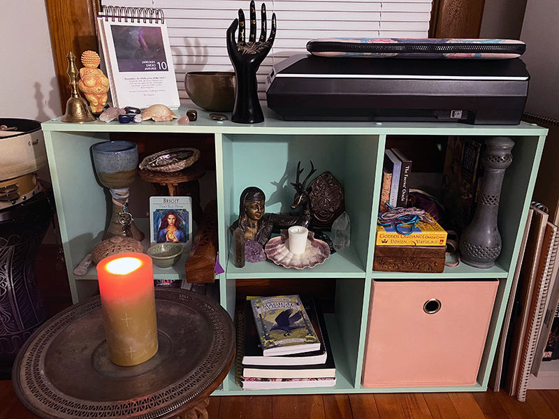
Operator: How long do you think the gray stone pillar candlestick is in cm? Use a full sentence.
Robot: The object referred to as the gray stone pillar candlestick is roughly 24.9 cm long.
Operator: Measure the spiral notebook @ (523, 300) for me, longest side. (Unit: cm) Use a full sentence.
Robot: The longest side of the spiral notebook @ (523, 300) is approximately 36.4 cm.
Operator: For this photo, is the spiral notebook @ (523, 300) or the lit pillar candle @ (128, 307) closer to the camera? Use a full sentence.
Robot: Looking at the spiral notebook @ (523, 300) and the lit pillar candle @ (128, 307), what sits nearer the lens is the lit pillar candle.
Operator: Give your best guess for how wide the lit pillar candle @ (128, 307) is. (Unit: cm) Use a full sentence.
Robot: A gripper closing on the lit pillar candle @ (128, 307) needs an opening of about 6.9 cm.
